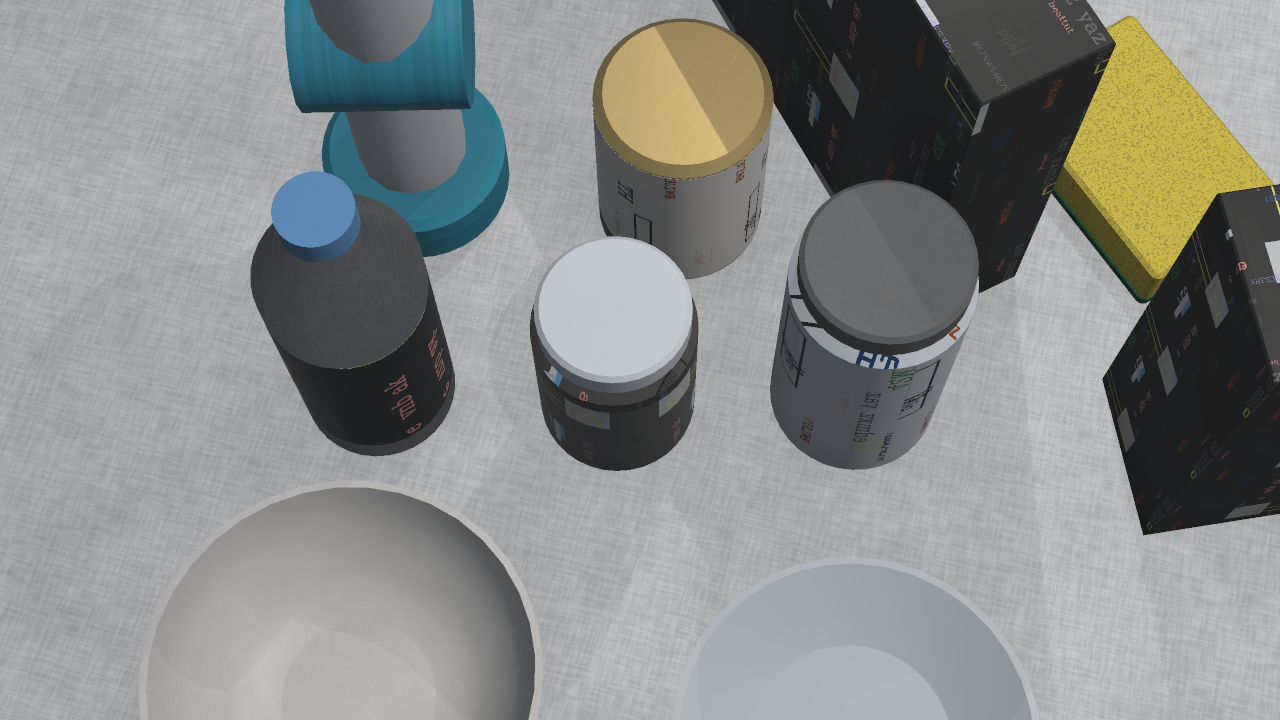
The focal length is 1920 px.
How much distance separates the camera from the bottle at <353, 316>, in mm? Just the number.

716

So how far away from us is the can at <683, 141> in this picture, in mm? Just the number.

774

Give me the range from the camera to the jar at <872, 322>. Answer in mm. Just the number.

703

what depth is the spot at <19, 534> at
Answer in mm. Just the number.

831

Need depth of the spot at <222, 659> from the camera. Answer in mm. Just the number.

793

